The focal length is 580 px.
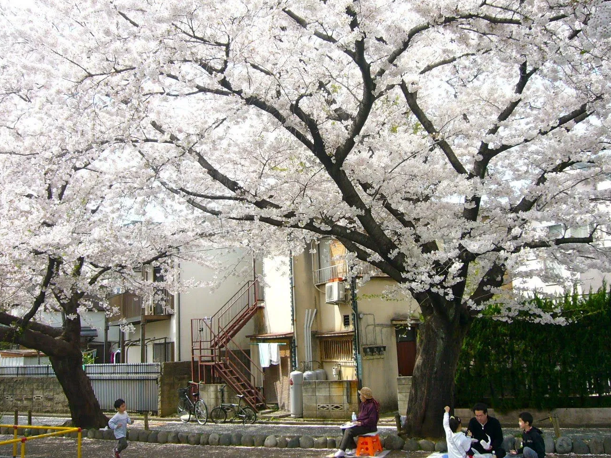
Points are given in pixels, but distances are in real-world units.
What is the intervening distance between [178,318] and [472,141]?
13476mm

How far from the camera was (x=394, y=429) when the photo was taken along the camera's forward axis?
13277 mm

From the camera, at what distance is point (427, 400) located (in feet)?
35.9

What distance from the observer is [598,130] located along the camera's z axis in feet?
32.0

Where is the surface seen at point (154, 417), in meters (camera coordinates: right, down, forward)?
(-4.65, 5.79, 17.86)

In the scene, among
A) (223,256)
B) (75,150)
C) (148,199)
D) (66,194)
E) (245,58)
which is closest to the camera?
(245,58)

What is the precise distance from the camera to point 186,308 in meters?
21.6

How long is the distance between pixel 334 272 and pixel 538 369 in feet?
23.4

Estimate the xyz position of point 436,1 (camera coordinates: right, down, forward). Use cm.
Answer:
(179, -312, 779)

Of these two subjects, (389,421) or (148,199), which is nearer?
(148,199)

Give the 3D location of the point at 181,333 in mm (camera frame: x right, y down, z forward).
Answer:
(-4611, 3855, 21386)

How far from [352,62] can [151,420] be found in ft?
41.3

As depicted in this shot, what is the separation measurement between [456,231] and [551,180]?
1897 mm

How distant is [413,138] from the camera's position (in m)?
10.9

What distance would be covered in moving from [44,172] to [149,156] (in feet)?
7.12

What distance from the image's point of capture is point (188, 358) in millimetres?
21660

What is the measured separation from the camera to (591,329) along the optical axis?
12.9 metres

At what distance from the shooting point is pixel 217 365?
18.1 meters

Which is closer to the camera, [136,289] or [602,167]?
[602,167]

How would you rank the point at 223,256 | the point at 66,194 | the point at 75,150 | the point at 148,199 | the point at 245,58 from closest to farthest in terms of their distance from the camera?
the point at 245,58 → the point at 75,150 → the point at 148,199 → the point at 66,194 → the point at 223,256

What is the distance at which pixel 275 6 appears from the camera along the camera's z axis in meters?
7.80

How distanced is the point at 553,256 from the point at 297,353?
9231 mm
